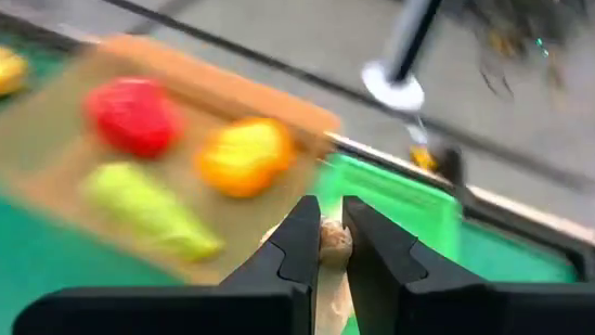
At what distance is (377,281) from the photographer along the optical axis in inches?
3.02

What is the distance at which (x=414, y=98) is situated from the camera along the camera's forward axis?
1723 millimetres

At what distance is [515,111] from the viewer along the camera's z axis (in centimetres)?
184.6

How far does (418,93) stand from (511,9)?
1.460 meters

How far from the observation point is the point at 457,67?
2.007m

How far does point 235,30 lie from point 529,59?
5.972ft

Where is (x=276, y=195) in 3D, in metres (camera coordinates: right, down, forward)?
(-0.020, 0.028, 0.352)

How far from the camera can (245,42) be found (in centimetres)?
187.7

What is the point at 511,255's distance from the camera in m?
0.349

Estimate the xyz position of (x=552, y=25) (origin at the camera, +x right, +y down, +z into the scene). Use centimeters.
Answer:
(183.0, -101.8, 244.1)

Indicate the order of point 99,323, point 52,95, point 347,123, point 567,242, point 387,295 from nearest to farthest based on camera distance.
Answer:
1. point 99,323
2. point 387,295
3. point 52,95
4. point 567,242
5. point 347,123

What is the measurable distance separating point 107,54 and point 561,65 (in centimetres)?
265.4

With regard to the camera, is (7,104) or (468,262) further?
(7,104)

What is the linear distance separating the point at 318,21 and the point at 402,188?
6.543ft

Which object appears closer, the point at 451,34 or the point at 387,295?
the point at 387,295

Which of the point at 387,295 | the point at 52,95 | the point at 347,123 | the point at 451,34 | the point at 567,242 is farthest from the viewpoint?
the point at 451,34

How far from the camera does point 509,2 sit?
8.214ft

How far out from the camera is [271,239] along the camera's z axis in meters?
0.078

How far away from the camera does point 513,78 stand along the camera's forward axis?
2.018 m

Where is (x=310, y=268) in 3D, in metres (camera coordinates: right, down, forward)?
(0.002, 0.018, 0.065)

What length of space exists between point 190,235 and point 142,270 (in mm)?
61

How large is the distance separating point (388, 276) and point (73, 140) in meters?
0.378

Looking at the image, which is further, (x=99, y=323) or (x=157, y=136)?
(x=157, y=136)
